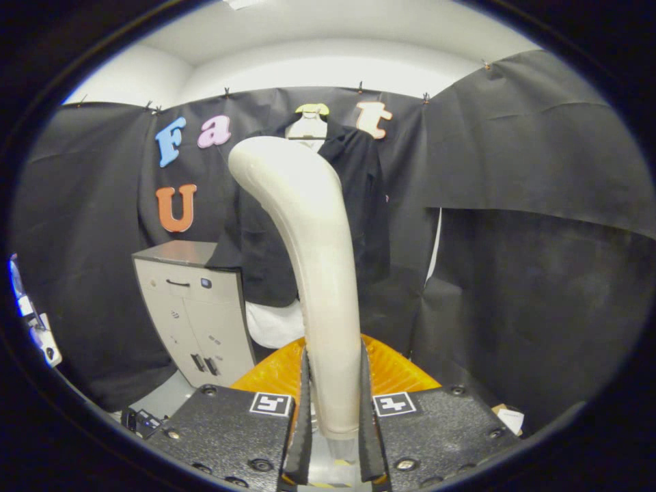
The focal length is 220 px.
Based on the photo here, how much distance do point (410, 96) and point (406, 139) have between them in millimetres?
378

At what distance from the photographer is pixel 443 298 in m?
0.95

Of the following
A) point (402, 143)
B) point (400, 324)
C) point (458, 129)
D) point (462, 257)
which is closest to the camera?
point (458, 129)

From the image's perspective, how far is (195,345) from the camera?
68.6 cm

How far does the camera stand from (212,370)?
717mm

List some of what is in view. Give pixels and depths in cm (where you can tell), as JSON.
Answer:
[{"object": "dark garment", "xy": [366, 205], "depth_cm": 60.2}, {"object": "garment steamer", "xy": [319, 273]}]

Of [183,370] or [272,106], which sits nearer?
[183,370]

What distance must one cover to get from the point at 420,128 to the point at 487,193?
724 mm

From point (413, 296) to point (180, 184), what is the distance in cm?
145.8

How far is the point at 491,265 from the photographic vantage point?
0.65 meters

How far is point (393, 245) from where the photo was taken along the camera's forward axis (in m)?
1.10

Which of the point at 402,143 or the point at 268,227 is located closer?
the point at 268,227

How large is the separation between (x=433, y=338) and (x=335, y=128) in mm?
1167

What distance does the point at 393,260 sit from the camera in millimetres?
1102

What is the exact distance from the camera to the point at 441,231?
1.04 metres

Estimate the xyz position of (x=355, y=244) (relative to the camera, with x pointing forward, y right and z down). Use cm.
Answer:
(59.8, 7.5, -0.3)

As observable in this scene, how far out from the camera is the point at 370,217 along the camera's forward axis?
0.62 meters

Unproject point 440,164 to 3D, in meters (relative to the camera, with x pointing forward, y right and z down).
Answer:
(0.850, 0.511, -0.435)
